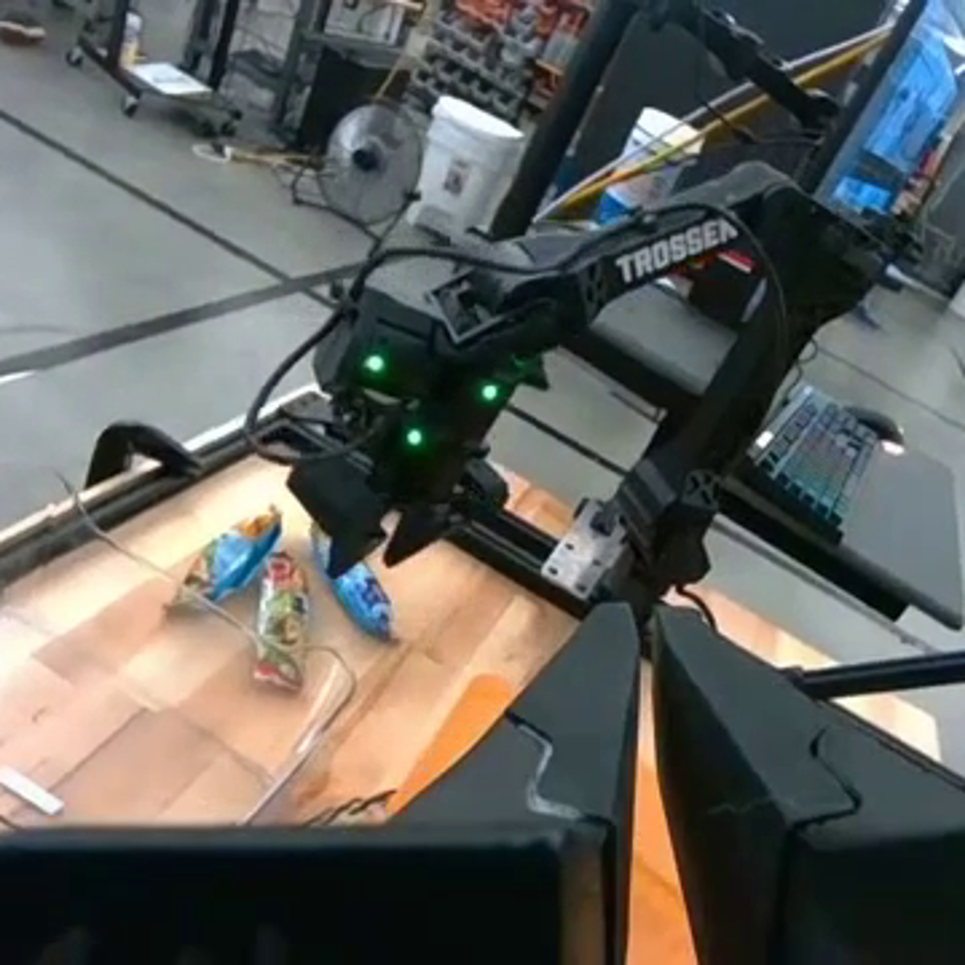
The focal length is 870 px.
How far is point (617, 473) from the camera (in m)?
3.019
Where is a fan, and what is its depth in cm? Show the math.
Pixel: (371, 170)
Edges: (348, 219), (396, 108)
Apparent size = √((396 − 348)² + (219 − 108)²) = 121 px
Real size ≈ 51.5 cm
Distance = focal length × real size / apparent size = 870 × 51.5 / 121 = 370.3 cm
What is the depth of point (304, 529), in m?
0.727
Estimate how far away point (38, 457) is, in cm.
195.0
